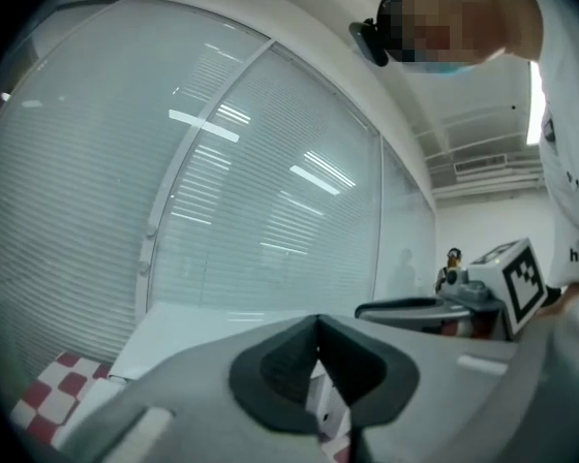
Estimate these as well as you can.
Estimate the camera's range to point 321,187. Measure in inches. Approximately 31 in
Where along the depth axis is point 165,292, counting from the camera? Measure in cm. Approximately 40 cm
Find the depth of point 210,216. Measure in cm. Approximately 50 cm
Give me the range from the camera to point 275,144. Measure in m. Approximately 0.66 m
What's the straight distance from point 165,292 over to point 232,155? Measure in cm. Approximately 52 cm
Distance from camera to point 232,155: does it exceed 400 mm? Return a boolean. True
